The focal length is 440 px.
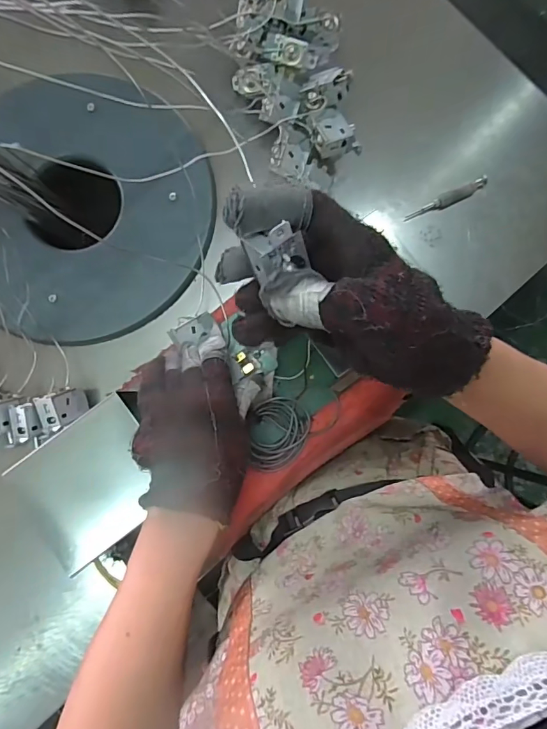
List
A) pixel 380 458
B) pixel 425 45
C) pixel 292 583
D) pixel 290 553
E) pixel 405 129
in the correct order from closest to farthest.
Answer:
pixel 292 583 → pixel 290 553 → pixel 380 458 → pixel 425 45 → pixel 405 129

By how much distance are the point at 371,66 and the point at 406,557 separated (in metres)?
0.784

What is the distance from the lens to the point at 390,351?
0.247 m

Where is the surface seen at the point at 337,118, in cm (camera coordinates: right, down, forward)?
(6.8, -25.8, 45.8)

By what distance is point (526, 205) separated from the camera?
508 mm

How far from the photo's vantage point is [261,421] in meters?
0.469

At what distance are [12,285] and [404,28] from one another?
2.236ft

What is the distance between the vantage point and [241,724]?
0.703 feet

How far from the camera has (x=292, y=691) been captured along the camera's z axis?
0.214 metres

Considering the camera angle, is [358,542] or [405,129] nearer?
[358,542]

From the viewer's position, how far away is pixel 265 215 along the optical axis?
0.817ft

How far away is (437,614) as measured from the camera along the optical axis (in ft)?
0.706

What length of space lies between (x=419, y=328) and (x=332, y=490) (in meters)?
0.213

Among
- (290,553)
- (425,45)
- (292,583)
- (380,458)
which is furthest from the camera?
(425,45)

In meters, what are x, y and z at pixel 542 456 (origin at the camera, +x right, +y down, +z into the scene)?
(0.203, 0.069, 0.332)

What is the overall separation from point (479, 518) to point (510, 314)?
1229mm

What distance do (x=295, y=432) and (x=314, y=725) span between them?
0.282 metres

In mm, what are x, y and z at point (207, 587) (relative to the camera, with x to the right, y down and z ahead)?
(-68, 231, 458)

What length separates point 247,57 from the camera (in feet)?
1.570

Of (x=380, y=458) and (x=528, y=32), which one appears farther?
(x=528, y=32)

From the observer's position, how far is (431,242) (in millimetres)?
502

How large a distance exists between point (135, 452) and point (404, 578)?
8.51 inches

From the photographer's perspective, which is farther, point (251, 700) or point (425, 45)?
point (425, 45)
